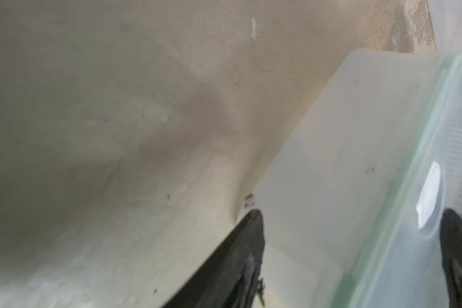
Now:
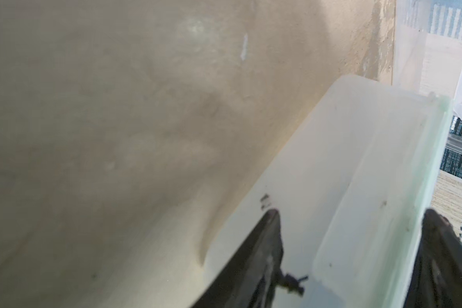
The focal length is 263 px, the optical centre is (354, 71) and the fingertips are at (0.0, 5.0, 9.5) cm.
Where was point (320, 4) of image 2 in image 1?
out of view
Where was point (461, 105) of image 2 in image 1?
out of view
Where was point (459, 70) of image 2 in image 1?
out of view
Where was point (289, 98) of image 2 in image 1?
[308, 71]
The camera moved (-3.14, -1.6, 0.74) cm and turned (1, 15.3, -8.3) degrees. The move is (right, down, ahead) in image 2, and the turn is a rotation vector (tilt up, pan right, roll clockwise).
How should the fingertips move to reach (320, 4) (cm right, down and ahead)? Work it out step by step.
In image 1: out of view, so can't triangulate
Depth by eye ≈ 13.1 cm
Right of the camera ≈ -1.7 cm
Down from the camera ≈ -3.1 cm
From the fingertips = (right, down, depth) - fingertips = (-1.7, -3.1, 13.1) - (0.0, 5.0, 9.5) = (-1.7, -8.1, 3.6) cm
Would the fingertips close on that exact spot? no
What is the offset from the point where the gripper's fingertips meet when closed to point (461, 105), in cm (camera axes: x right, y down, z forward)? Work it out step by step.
In image 1: out of view, so can't triangulate
Depth by eye ≈ 27.1 cm
Right of the camera ≈ 11.1 cm
Down from the camera ≈ 3.2 cm
From the fingertips = (right, down, depth) - fingertips = (11.1, 3.2, 27.1) - (0.0, 5.0, 9.5) = (11.1, -1.8, 17.6) cm
Would the fingertips close on that exact spot? no
